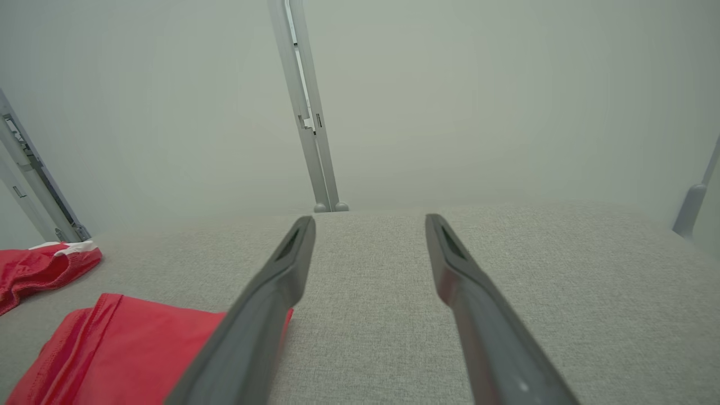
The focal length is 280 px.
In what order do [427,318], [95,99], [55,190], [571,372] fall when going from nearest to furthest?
[571,372] → [427,318] → [95,99] → [55,190]

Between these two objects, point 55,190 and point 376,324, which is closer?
point 376,324

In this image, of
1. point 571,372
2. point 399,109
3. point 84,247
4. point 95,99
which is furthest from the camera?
point 95,99

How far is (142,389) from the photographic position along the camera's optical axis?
21.0cm

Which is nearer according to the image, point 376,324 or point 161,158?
point 376,324

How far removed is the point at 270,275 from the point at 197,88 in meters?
0.873

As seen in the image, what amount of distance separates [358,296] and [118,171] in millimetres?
1056

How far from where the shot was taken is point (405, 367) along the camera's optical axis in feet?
0.744

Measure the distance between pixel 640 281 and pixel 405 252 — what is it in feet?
0.808

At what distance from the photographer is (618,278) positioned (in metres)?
0.280

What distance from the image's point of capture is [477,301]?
73mm

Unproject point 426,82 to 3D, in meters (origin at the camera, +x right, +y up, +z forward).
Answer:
(0.162, 0.285, 0.667)

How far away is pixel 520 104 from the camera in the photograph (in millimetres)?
654

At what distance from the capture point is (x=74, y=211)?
40.92 inches

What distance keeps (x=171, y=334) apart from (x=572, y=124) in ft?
2.797

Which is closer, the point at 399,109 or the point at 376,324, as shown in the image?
the point at 376,324

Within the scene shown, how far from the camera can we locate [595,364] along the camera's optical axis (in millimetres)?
207

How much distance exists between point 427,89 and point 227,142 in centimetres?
58.6

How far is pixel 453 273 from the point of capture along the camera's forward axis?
0.083 metres

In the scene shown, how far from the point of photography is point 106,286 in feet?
1.268

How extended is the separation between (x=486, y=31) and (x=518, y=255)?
52.6cm

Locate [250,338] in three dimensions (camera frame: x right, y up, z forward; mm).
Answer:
(-25, -32, 63)

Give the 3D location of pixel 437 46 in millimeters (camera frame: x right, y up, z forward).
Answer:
(180, 353, 631)
